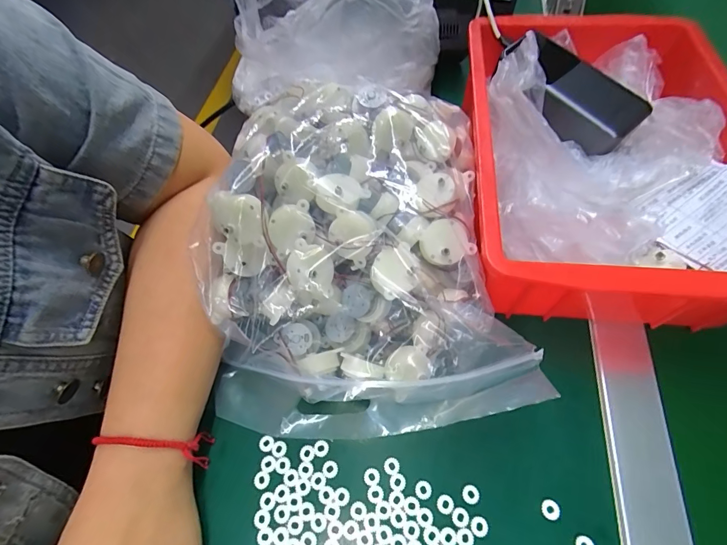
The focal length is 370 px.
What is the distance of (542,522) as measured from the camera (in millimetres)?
231

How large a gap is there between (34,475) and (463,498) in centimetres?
26.4

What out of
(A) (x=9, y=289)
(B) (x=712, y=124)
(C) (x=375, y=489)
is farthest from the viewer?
(B) (x=712, y=124)

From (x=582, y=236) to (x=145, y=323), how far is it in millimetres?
305

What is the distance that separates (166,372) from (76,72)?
0.188 m

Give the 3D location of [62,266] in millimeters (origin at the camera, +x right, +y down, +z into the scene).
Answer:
(-183, -3, 223)

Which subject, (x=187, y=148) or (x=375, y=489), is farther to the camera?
(x=187, y=148)

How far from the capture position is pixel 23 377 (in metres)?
0.213

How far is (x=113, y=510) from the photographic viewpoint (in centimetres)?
20.9

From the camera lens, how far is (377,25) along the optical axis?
31.3cm

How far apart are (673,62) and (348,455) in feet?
1.563

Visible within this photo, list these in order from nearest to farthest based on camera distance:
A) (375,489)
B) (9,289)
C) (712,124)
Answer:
1. (9,289)
2. (375,489)
3. (712,124)

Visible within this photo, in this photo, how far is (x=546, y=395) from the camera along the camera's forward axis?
8.67 inches

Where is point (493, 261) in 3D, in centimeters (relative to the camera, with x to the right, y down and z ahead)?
(8.1, -0.7, 22.8)

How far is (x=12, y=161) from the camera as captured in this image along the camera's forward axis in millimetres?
189

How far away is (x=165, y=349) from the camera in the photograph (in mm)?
245

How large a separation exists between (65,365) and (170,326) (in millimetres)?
63

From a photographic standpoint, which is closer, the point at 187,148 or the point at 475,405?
the point at 475,405

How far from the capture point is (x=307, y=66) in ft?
1.169

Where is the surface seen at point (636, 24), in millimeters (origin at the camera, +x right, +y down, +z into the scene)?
(245, -222, 329)

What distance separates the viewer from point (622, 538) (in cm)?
22.5

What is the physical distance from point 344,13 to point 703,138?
0.295 m

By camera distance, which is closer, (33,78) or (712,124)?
(33,78)
